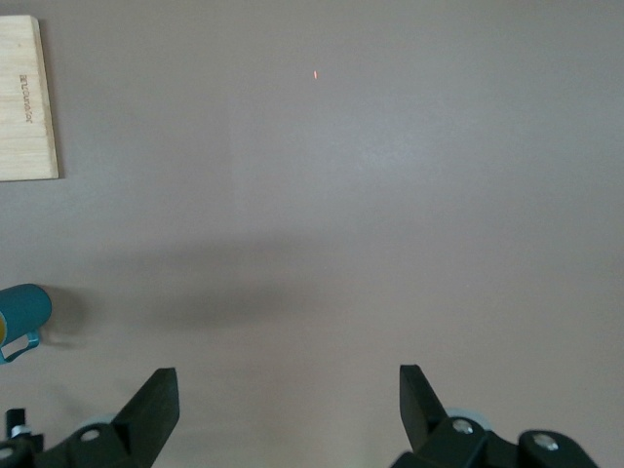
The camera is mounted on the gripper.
(1) Please report the distance between the lens and the surface at <386, 373>. Use metres. Roughly is fine.
Solution: 0.63 meters.
(2) Tell me the distance from the viewpoint to the surface at <162, 438>. Use metres. Roughly is fine.
Solution: 0.14 meters.
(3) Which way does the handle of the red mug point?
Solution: The mug is blue, not red, and its handle points toward the bottom of the photo.
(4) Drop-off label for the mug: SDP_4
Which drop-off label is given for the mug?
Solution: SDP_4
(5) Report the depth value at the cup at <22, 315>. Use metres. Roughly is fine.
Solution: 0.56 meters.
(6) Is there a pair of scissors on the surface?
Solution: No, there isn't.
(7) If I drew a straight line from the cup at <22, 315> to the surface at <334, 291>, how long would it be, in metres? Roughly is fine.
Solution: 0.47 meters.
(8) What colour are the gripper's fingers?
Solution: Black
